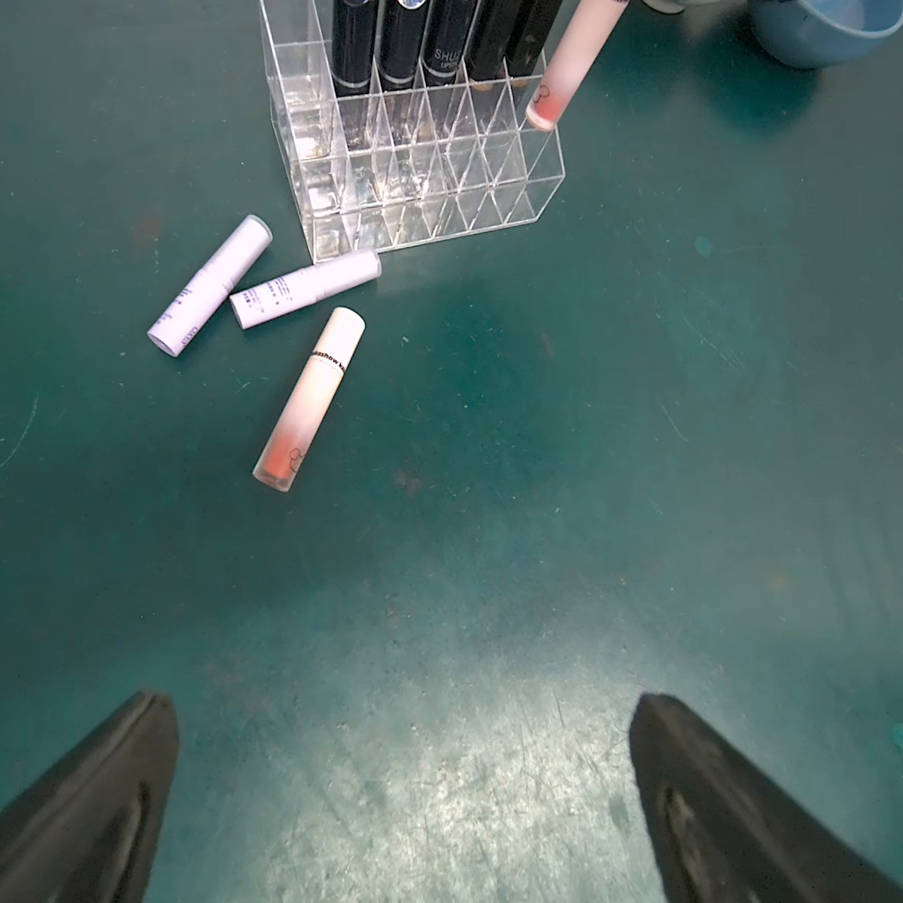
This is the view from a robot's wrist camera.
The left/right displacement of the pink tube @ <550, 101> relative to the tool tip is 2.9 in to the right.
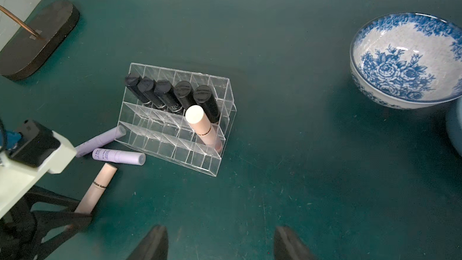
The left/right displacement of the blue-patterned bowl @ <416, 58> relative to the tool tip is 9.8 in to the right.
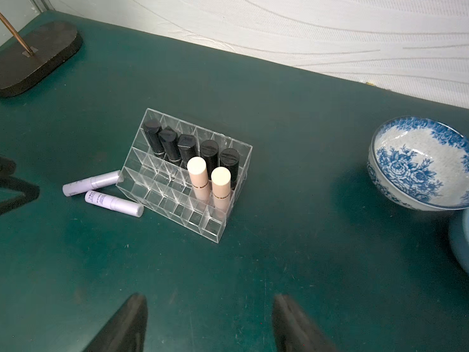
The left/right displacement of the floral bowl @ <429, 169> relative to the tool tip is 11.4 in to the right.
